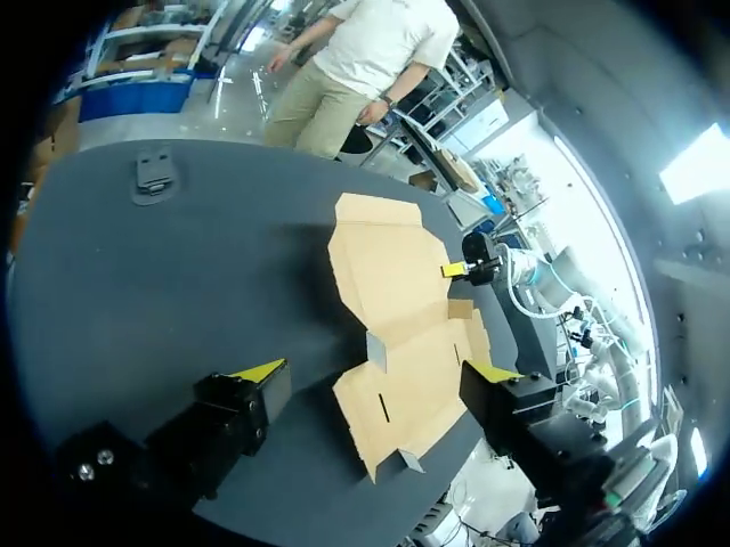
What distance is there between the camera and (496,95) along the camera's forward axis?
2.559 meters

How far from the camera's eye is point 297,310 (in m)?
0.284

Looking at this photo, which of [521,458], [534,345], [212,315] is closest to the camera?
[521,458]

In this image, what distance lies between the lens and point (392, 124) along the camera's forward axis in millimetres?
2733

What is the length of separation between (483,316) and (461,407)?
332 mm

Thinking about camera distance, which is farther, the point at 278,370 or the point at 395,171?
the point at 395,171

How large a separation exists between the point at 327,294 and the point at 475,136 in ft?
14.655

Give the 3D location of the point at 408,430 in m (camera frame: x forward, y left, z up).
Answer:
(0.294, -0.048, -0.213)

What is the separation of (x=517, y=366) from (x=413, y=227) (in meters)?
1.194

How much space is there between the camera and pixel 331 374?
272mm

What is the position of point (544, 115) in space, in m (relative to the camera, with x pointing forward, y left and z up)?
(2.892, -3.267, 3.208)

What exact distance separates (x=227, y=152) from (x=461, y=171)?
1.530m

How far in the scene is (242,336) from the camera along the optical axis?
222 millimetres

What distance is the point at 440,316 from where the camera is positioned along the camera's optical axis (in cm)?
40.9

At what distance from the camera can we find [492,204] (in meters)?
1.872

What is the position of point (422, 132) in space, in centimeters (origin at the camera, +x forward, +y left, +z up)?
(153.8, -35.7, 112.6)

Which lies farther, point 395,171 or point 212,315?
point 395,171

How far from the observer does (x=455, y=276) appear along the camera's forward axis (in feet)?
1.426

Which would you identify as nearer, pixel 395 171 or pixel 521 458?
pixel 521 458

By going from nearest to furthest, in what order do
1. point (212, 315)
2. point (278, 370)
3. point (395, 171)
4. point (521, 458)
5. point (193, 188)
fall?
point (521, 458) < point (278, 370) < point (212, 315) < point (193, 188) < point (395, 171)

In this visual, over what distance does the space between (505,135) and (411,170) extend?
2.283m

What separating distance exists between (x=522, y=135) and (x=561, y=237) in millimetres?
2246

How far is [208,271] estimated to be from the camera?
0.225 meters
